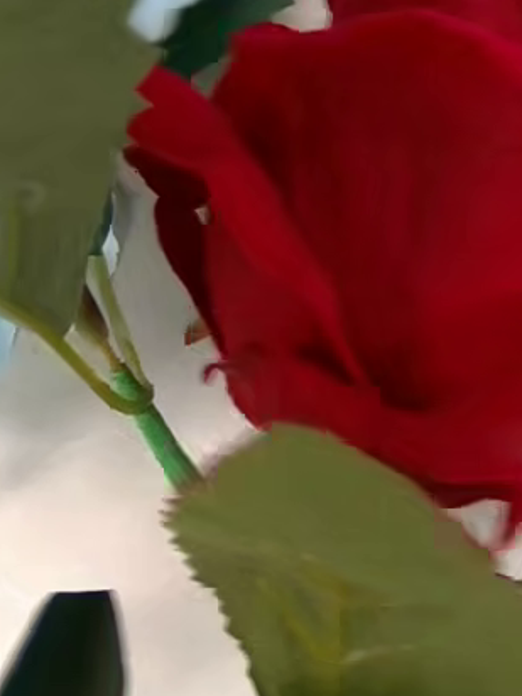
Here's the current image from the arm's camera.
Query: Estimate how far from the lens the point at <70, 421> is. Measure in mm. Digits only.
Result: 150
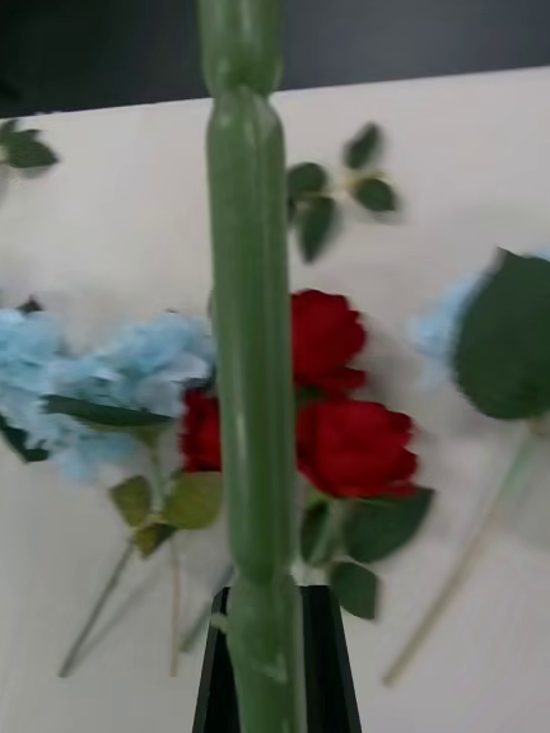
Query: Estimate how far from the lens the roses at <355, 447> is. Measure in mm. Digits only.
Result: 313
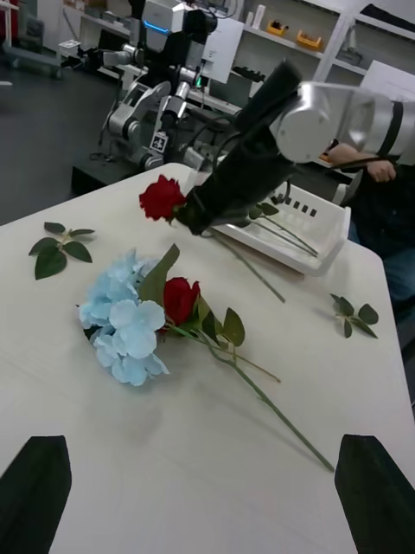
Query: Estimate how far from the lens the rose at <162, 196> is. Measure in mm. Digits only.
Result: 537
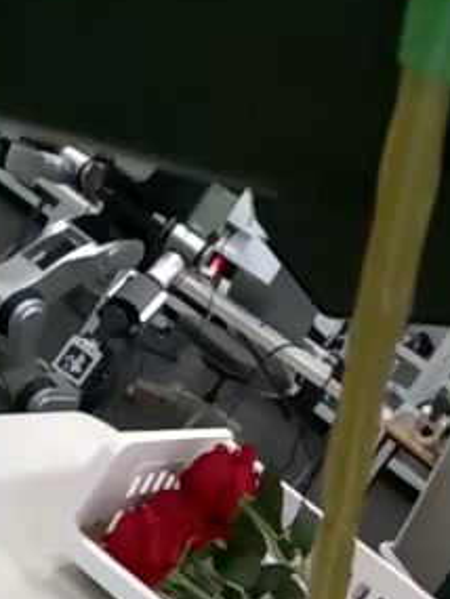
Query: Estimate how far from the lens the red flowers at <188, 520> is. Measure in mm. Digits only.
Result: 734
